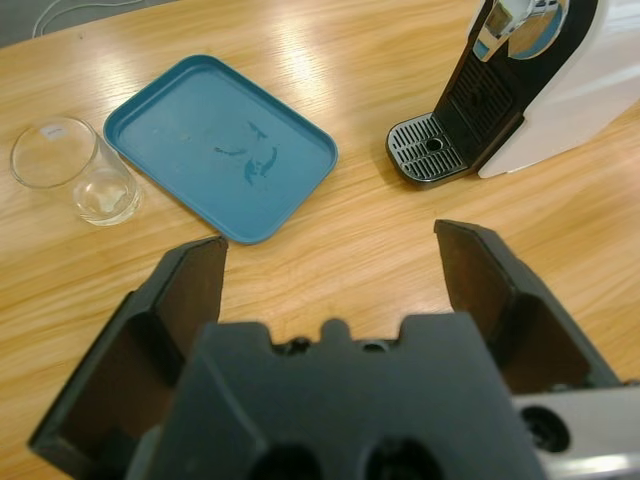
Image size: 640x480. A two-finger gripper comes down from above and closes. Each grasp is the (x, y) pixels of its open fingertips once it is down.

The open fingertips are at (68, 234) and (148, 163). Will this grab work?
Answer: No

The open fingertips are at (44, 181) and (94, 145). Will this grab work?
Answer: No

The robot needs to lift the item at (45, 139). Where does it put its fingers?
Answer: [[35, 204], [114, 137]]

